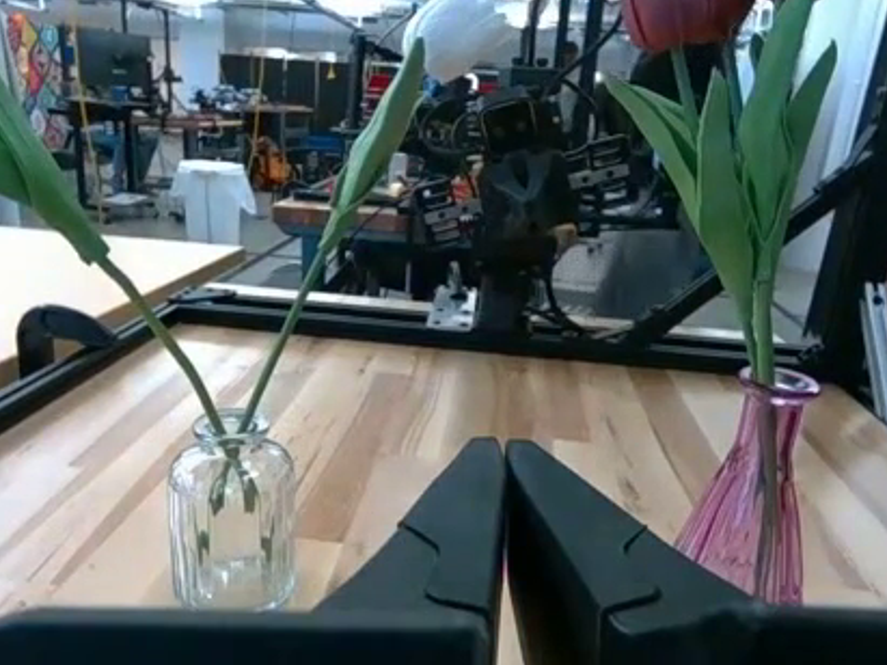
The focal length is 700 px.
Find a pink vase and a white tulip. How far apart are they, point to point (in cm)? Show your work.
Pink vase: pixel (739, 538), depth ≈ 31.7 cm
White tulip: pixel (462, 26), depth ≈ 32.1 cm
Difference in the image plane ≈ 26.6 cm
Depth difference = 32.1 − 31.7 = 0.4 cm
Distance = √(difference in the image plane² + depth difference²) = √(26.6² + 0.4²) = 26.6 cm
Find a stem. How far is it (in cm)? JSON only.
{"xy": [678, 55], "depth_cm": 27.2}
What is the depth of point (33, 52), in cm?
459.6
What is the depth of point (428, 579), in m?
0.06
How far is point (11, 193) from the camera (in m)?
0.23
